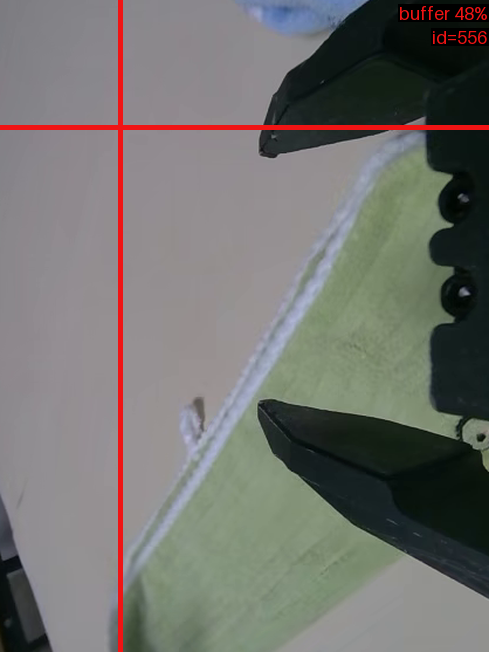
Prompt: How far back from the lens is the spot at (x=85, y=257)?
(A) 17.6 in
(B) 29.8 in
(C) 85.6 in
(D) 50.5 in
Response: (A)

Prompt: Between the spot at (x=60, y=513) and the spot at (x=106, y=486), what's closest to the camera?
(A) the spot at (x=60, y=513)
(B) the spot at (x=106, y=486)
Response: (B)

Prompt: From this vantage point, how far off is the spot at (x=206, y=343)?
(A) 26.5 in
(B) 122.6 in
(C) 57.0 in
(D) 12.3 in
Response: (D)

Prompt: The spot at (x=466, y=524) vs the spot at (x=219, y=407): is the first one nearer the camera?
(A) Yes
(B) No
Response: (A)

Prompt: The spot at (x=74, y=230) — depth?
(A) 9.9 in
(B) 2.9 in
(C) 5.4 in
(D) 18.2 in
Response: (D)

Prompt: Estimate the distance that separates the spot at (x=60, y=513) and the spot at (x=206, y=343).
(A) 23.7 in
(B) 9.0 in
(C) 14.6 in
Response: (C)

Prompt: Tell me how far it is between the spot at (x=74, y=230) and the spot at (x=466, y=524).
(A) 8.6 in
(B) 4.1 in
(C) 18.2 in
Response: (C)

